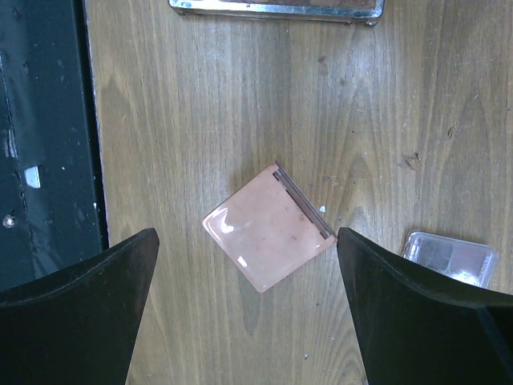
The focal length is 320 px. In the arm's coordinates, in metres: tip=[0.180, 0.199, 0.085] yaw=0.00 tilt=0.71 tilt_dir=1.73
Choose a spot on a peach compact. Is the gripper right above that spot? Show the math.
Peach compact: at (264, 240)
Spot straight below the gripper: (261, 208)
Offset right in the picture ≈ 0.002 m
Offset up in the picture ≈ -0.022 m
Picture right, in the arm's axes = (cos(yaw), sin(yaw)) = (cos(0.00), sin(0.00)) = (1.000, 0.000)
Picture up, in the arm's axes = (-sin(yaw), cos(yaw)) = (0.000, 1.000)
Move = offset right · picture right + offset up · picture up = 0.002 · (1.000, 0.000) + (-0.022) · (0.000, 1.000) = (0.002, -0.022) m
New position = tip + move = (0.180, 0.199) + (0.002, -0.022) = (0.182, 0.177) m
Distance to move = √(0.002² + (-0.022)²) = 0.022 m
Lined up (within 0.02 m)? 0.022 ≥ 0.02, so no
